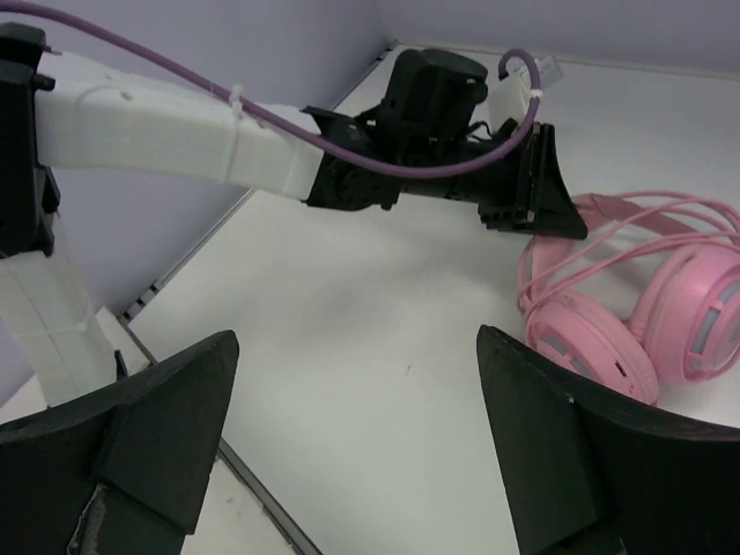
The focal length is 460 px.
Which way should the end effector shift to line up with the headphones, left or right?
To line up with the headphones, the gripper must shift right.
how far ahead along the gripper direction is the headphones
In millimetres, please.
The gripper's remaining advance to be level with the headphones is 86 mm.
